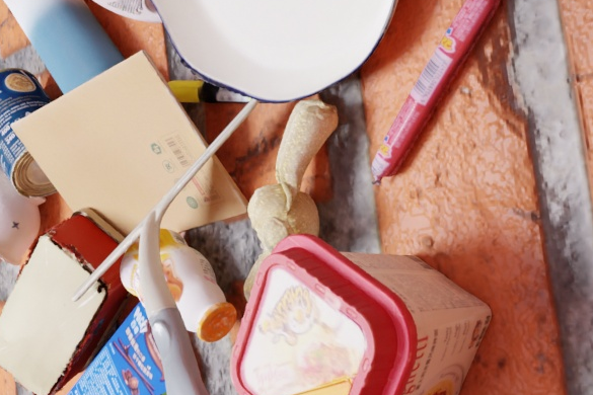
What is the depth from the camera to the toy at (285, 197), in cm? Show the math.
Edges: (317, 97), (246, 299)
Physical span across the line of sight ≈ 15.1 cm
Span in the image = sqrt((317 - 246)^2 + (299 - 97)^2) = 214 px
Focal length ≈ 930 px
Depth = focal length * physical span / span in the image = 930 * 15.1 / 214 = 65.6 cm
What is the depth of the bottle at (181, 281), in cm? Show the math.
Edges: (128, 250), (236, 322)
Physical span across the line of sight ≈ 10.3 cm
Span in the image = sqrt((236 - 128)^2 + (322 - 250)^2) = 130 px
Depth = focal length * physical span / span in the image = 930 * 10.3 / 130 = 73.7 cm
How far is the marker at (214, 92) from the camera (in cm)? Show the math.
Edges: (174, 96), (249, 96)
Physical span across the line of sight ≈ 5.9 cm
Span in the image = 249 - 174 = 75 px
Depth = focal length * physical span / span in the image = 930 * 5.9 / 75 = 73.2 cm
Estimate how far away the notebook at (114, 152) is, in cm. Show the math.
Edges: (81, 85), (183, 232)
Physical span across the line of sight ≈ 14.9 cm
Span in the image = sqrt((183 - 81)^2 + (232 - 85)^2) = 179 px
Depth = focal length * physical span / span in the image = 930 * 14.9 / 179 = 77.4 cm
